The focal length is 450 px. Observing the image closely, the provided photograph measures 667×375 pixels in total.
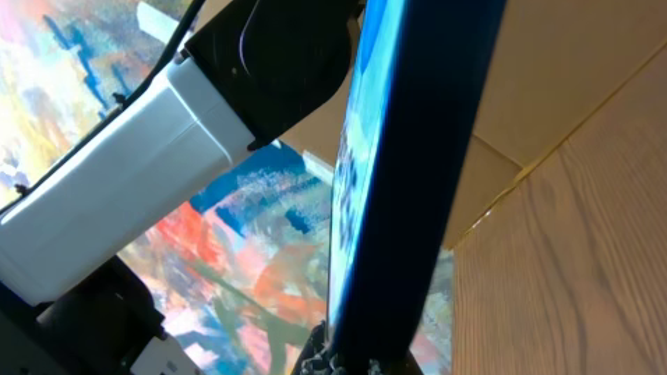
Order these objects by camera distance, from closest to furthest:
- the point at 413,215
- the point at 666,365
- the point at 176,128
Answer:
the point at 413,215
the point at 176,128
the point at 666,365

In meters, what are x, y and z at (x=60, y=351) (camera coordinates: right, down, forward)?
(-0.162, 0.098, 0.268)

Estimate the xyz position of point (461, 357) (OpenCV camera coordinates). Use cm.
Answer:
(17.9, 23.9, 62.8)

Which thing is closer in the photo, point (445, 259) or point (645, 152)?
point (645, 152)

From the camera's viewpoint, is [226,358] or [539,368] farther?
[226,358]

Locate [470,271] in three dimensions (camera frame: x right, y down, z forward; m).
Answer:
(0.231, 0.141, 0.755)

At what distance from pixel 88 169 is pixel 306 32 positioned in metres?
0.133

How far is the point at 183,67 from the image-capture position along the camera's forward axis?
202mm

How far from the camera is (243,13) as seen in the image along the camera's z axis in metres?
0.194

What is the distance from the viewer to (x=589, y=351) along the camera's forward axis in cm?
42.8

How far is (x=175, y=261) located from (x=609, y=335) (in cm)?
96.0

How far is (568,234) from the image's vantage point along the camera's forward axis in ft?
1.863

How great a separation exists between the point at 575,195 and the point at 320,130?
43.5 centimetres

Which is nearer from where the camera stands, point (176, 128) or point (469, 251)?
point (176, 128)

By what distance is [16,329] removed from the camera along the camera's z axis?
25.3 centimetres

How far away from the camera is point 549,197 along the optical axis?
2.180 ft

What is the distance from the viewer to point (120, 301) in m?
0.314

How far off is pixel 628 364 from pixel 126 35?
35.56 inches

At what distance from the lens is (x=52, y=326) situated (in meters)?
0.273

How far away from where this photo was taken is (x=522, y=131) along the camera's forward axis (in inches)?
29.15

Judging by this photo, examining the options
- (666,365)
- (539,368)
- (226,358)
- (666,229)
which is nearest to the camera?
(666,365)

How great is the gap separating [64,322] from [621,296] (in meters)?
0.474

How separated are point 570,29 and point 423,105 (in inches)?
27.85
